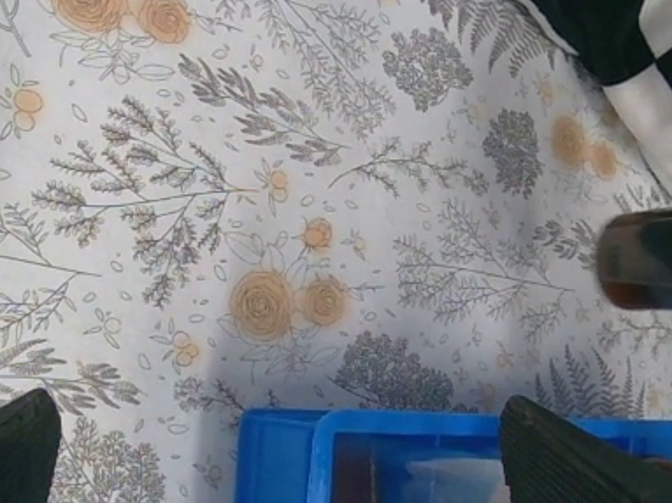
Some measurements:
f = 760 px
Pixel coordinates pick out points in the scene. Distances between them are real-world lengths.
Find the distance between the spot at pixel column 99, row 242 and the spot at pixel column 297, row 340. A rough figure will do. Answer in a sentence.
They're about 124 mm apart.
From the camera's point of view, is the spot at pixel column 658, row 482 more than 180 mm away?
no
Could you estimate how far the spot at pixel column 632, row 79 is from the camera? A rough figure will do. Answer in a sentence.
Its depth is about 574 mm.
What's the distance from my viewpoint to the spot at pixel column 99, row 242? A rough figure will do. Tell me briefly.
364 mm, roughly.
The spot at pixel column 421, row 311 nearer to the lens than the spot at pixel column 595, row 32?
yes
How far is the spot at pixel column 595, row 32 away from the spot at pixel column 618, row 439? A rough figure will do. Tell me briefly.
Looks like 292 mm.
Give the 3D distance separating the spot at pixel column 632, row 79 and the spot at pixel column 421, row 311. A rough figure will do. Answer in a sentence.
I get 249 mm.
